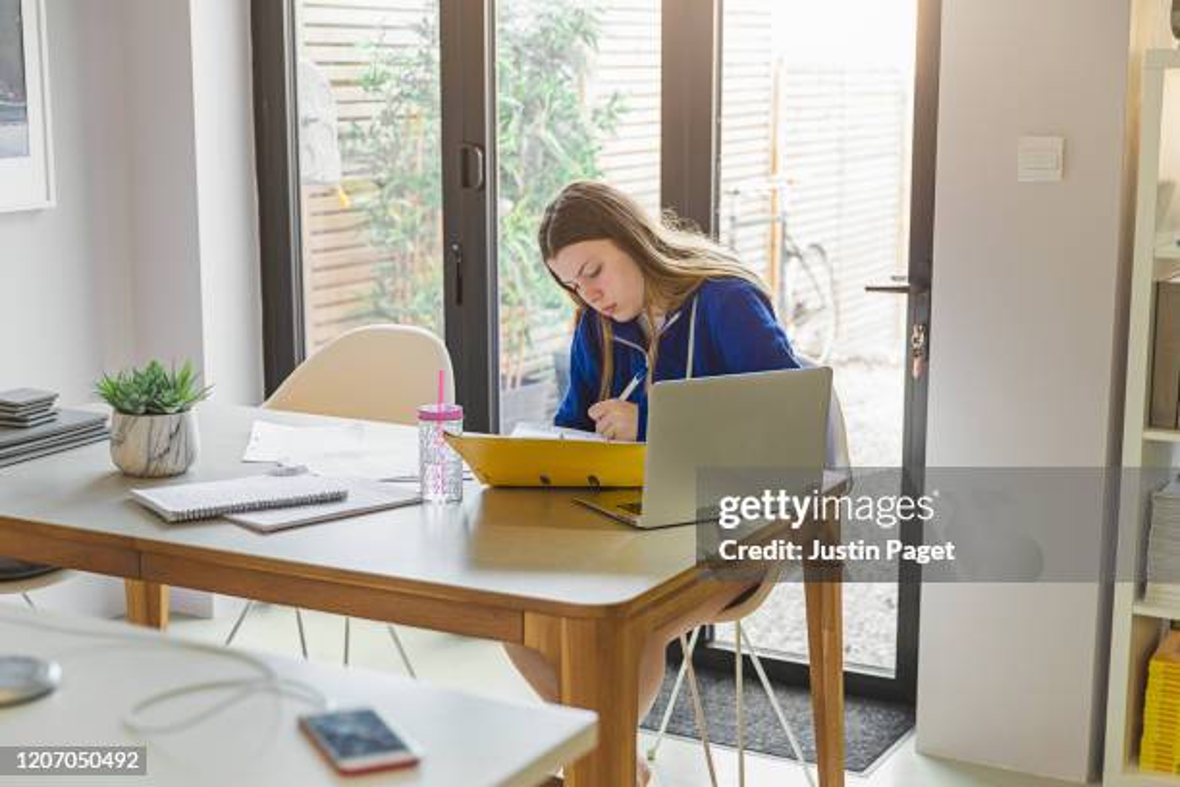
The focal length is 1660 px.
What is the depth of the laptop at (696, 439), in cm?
240.6
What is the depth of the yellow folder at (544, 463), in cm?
255.3
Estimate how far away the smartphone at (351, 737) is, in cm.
146.0
